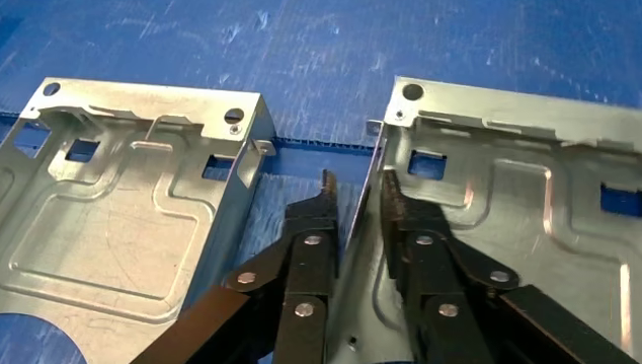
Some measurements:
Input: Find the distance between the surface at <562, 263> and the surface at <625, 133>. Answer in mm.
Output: 51
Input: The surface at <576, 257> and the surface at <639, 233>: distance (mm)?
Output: 28
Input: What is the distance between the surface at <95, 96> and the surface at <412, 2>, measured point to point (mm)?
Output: 164
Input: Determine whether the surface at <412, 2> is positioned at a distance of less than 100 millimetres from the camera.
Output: No
